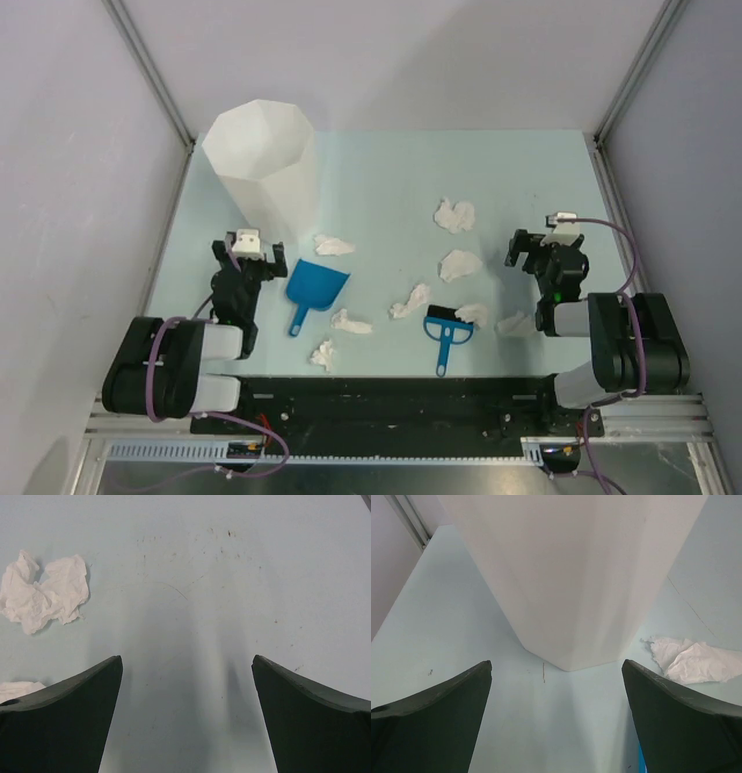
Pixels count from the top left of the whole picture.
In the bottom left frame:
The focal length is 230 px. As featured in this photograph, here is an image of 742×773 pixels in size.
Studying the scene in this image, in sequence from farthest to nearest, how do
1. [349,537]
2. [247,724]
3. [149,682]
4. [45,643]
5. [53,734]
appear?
[349,537], [45,643], [149,682], [247,724], [53,734]

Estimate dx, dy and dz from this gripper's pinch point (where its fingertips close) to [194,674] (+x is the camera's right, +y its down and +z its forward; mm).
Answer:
(6, 18, 55)

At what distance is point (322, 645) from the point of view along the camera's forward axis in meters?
0.207

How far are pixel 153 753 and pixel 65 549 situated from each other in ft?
0.863

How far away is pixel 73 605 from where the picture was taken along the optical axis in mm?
239

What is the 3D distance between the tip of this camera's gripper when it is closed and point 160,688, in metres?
0.064

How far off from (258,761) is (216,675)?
0.242ft

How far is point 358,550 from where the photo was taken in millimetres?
250

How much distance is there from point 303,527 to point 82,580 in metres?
0.267

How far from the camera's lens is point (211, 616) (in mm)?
228

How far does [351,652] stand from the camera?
0.663ft

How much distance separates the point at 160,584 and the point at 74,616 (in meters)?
0.097

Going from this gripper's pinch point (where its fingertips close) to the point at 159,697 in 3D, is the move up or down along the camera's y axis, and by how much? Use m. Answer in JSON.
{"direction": "down", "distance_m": 0.037}

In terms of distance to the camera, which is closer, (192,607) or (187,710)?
(187,710)

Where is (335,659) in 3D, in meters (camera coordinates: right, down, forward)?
(0.131, 0.021, 0.200)

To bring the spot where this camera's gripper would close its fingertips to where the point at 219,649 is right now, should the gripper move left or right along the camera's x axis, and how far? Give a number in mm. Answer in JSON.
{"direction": "right", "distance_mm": 30}

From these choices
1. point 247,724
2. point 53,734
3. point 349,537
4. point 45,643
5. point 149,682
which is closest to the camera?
point 53,734

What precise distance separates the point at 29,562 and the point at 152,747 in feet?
0.786

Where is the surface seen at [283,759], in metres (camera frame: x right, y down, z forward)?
(0.044, 0.057, 0.103)

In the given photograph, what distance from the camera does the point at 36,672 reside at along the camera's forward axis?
21.6 centimetres

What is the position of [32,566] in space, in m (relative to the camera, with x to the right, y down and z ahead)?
(-0.177, -0.078, 0.255)

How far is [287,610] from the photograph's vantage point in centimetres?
22.5

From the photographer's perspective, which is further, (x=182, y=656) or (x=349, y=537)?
(x=349, y=537)

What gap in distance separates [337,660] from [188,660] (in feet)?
0.437

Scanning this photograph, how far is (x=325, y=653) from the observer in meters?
0.203

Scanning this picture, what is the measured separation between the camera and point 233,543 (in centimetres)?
26.8

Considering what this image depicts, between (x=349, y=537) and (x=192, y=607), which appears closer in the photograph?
(x=192, y=607)
